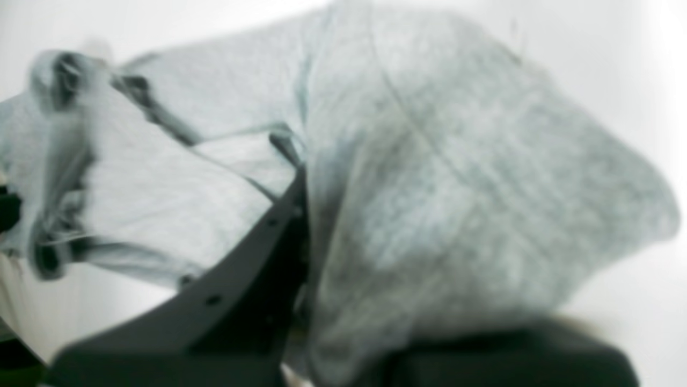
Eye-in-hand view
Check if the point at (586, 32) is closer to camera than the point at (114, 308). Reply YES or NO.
YES

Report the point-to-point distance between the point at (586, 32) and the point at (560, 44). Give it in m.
0.008

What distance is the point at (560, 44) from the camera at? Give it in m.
0.100

